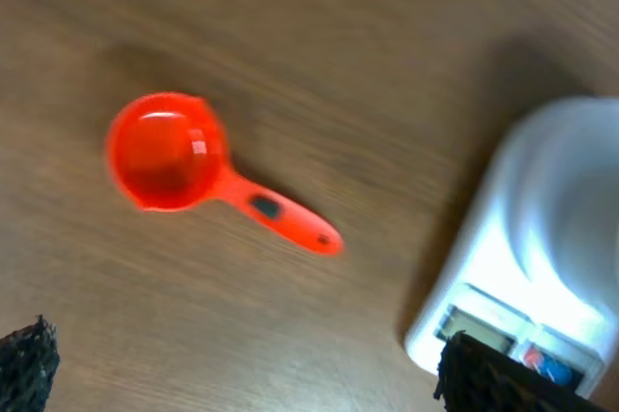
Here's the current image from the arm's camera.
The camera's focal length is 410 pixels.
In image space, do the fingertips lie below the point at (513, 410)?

No.

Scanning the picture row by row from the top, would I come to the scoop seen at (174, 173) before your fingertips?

Yes.

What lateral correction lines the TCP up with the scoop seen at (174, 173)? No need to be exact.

4 centimetres left to line up with the scoop seen at (174, 173).

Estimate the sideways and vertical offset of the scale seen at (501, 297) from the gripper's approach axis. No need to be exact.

To center the scale seen at (501, 297) on the tool axis, the gripper moves 16 centimetres right and 10 centimetres down.

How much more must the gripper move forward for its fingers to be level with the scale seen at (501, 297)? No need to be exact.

About 15 centimetres.

